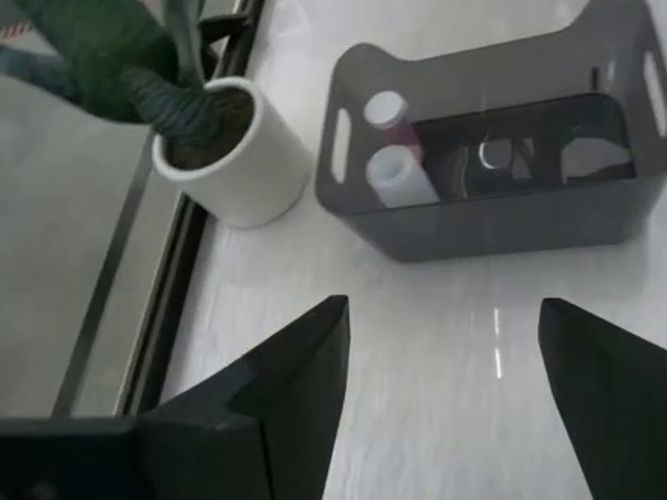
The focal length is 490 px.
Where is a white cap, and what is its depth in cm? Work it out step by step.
Position in the image: (386, 107)
Edge pixels: (369, 123), (402, 96)
Size in pixels = sqrt((402 - 369)^2 + (123 - 96)^2) = 43 px
Physical size: about 2.8 cm
Distance = focal length * physical size / size in pixels = 490 * 2.8 / 43 = 31.9 cm
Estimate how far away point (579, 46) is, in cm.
32.1
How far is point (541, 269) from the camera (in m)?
0.315
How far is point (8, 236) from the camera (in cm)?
192.1
